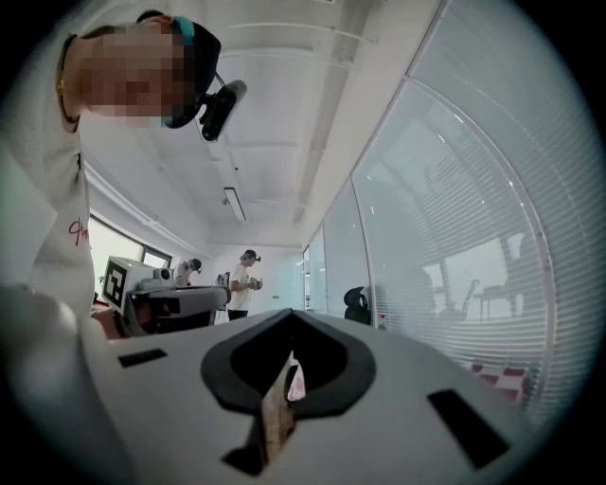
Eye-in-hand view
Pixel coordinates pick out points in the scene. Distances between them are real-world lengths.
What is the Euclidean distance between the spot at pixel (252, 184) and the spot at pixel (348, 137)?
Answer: About 2.31 m.
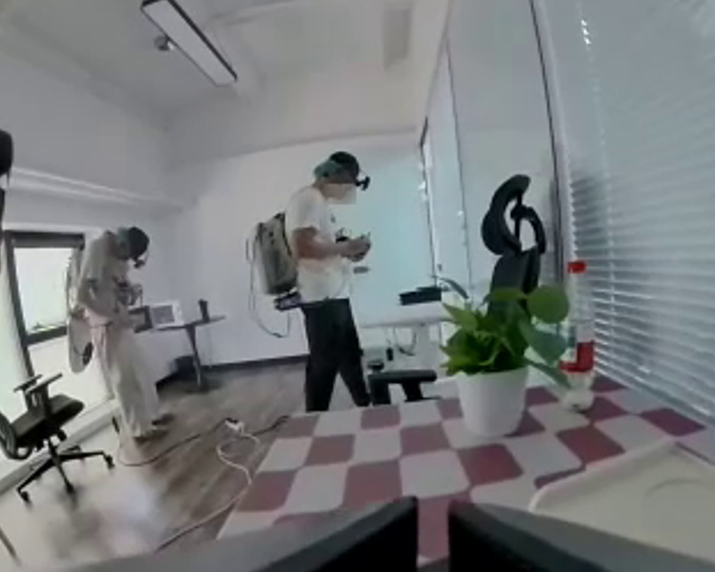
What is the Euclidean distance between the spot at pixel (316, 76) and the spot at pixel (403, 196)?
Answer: About 1.77 m.
